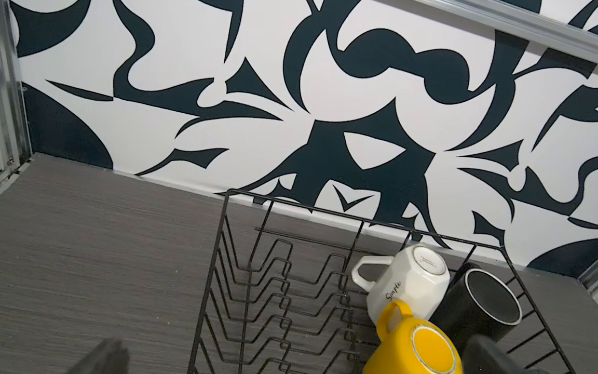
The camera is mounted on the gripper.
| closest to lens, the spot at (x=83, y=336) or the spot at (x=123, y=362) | spot at (x=123, y=362) |
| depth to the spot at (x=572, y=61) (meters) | 0.543 |
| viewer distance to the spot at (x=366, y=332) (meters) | 0.530 |
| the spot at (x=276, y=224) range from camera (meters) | 0.640 |
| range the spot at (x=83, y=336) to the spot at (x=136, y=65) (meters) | 0.361 |
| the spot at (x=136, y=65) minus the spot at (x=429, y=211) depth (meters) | -0.185 |
